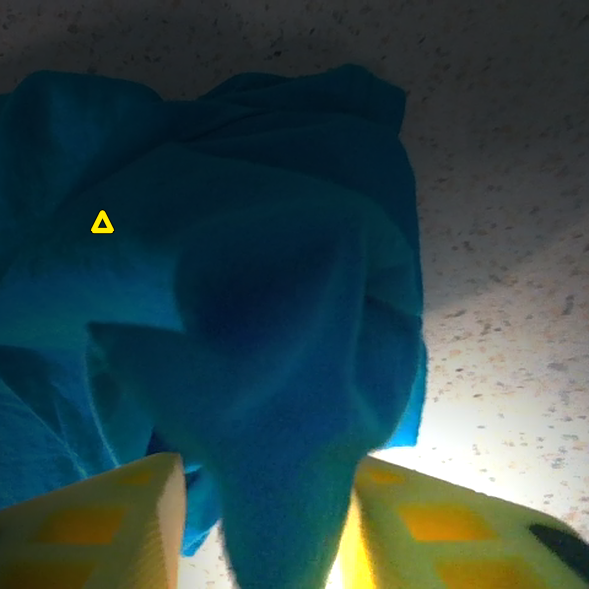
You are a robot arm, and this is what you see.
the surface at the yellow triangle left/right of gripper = left
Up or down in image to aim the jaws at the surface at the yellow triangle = up
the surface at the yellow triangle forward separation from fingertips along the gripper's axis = 5.3 centimetres
